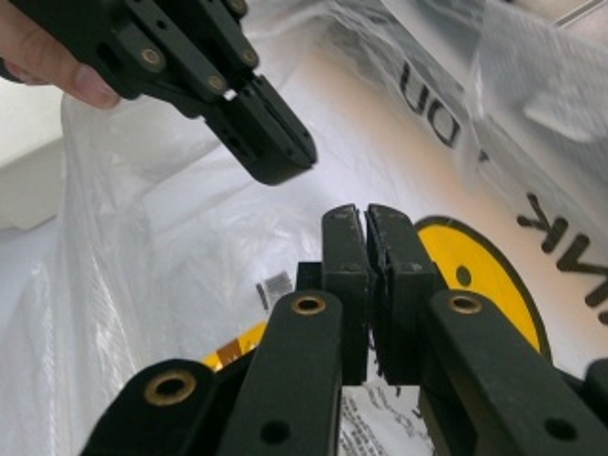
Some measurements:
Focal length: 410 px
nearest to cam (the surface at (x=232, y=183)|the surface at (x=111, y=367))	the surface at (x=111, y=367)
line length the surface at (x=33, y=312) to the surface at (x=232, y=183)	195 mm
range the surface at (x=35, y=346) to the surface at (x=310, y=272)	332 mm
